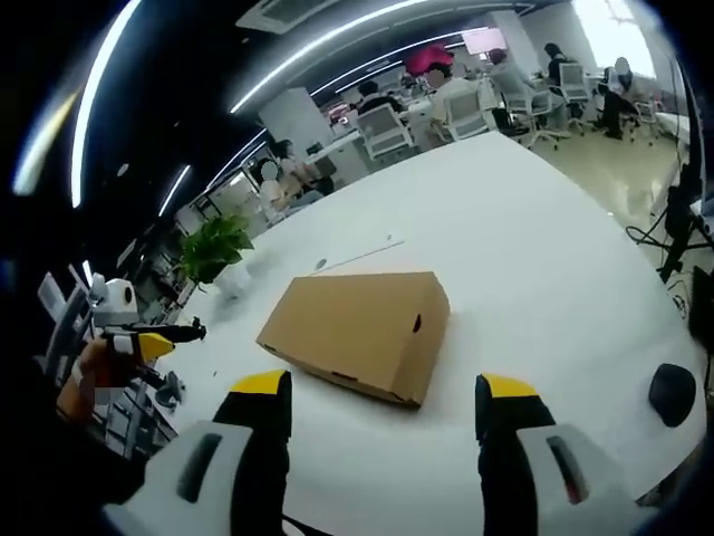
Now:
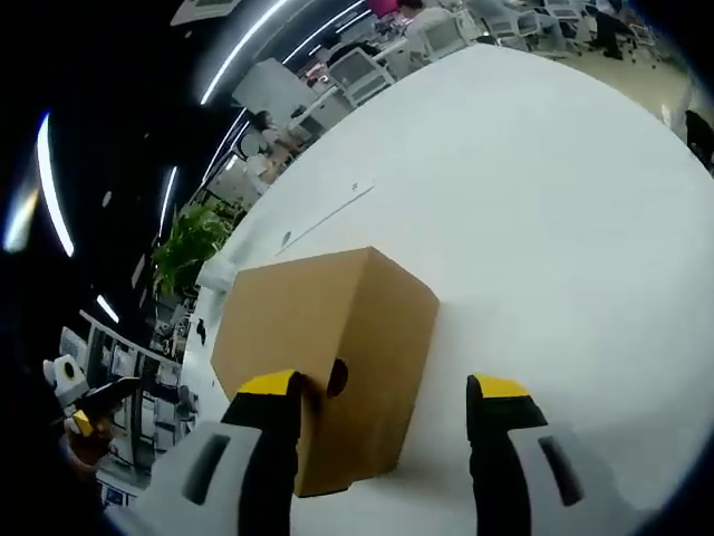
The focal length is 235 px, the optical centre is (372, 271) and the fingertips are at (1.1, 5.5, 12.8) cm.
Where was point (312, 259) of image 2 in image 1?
[376, 276]
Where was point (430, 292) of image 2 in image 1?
[450, 304]
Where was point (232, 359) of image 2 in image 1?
[287, 341]
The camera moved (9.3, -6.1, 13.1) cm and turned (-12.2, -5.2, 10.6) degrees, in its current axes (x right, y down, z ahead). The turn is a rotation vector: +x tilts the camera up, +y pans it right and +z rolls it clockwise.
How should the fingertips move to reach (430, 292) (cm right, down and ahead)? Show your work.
In image 1: (450, 304)
Lens distortion: small
With the camera's turn undone = (450, 304) rotated by (12.2, 5.2, -10.6) degrees = (475, 237)
Parallax in y = 237 − 292 = -55 px
Pixels from centre = 237 − 271 = -34 px
Depth = (focal length × move down − pixels from centre × move ahead) ÷ parallax = (235 × (-6.1) − (-34) × 13.1) ÷ (-55) = (-1433.5 − (-445.4)) ÷ (-55) = -988.1 ÷ (-55) = 18.0 cm
Right of the camera = (x − centre x) × depth ÷ focal length = (430 − 372) × 18.0 ÷ 235 = 4.4 cm
Down from the camera = (y − centre y) × depth ÷ focal length = (292 − 271) × 18.0 ÷ 235 = 1.6 cm
Offset = (right, down, depth) − fingertips = (4.4, 1.6, 18.0) − (1.1, 5.5, 12.8) = (3.3, -3.9, 5.2) cm
Between the fingers? no
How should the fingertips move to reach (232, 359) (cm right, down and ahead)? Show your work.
In image 1: (287, 341)
Lens distortion: too large to triangulate
Depth by eye ≈ 20.8 cm
Right of the camera ≈ -15.0 cm
Down from the camera ≈ 9.4 cm
Offset = (right, down, depth) − fingertips = (-15.0, 9.4, 20.8) − (1.1, 5.5, 12.8) = (-16.1, 3.9, 8.0) cm
Between the fingers? no
